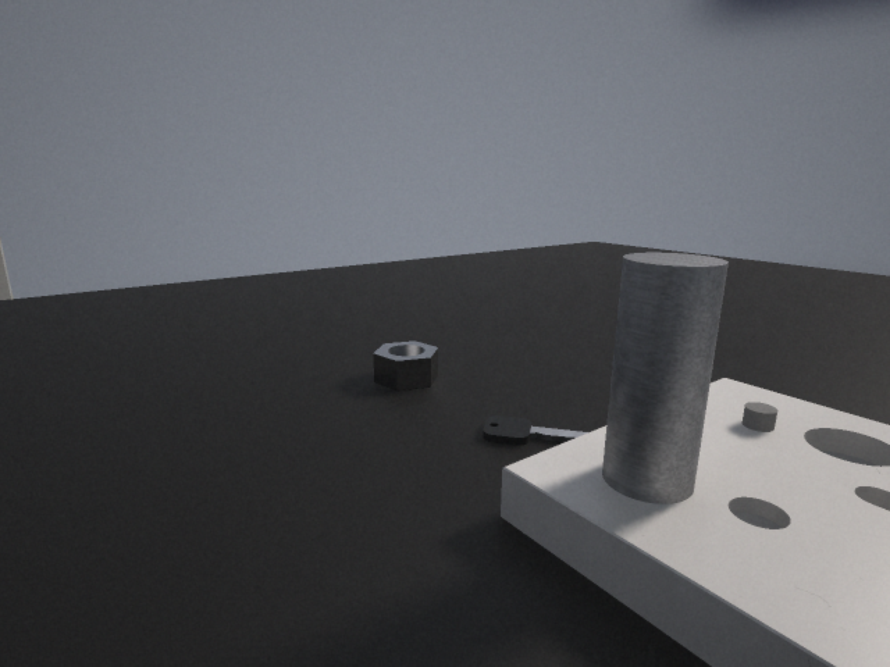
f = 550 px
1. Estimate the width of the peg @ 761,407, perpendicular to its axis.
1 cm
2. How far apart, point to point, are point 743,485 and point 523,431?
9 cm
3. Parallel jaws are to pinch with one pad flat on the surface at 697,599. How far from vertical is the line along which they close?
90 deg
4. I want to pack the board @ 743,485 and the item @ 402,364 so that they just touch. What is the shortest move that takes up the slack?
11 cm
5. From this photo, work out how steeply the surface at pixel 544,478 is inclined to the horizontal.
0 deg
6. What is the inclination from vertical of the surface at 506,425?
90 deg
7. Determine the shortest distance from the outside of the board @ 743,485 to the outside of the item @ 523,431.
1 cm
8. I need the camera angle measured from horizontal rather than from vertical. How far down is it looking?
16 deg
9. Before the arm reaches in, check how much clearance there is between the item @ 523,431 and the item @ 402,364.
5 cm
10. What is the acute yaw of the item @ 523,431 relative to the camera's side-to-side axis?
14 deg
